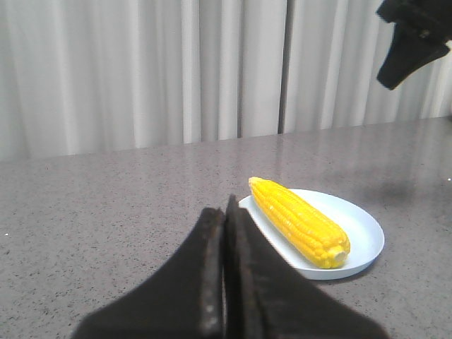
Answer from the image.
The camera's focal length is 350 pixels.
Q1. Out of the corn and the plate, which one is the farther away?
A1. the plate

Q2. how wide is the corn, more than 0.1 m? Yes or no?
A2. no

